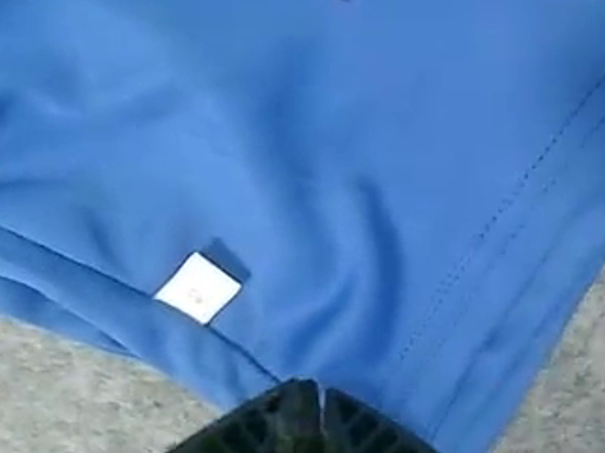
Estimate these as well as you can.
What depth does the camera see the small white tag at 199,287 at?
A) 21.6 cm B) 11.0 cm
A) 21.6 cm
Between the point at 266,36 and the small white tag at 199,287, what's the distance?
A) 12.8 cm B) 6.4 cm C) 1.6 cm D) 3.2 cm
B) 6.4 cm
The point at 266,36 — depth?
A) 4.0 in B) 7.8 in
B) 7.8 in
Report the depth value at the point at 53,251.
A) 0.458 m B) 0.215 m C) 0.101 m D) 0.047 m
B) 0.215 m
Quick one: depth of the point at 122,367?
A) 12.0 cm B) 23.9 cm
B) 23.9 cm
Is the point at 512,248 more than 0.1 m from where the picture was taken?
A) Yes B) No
A) Yes
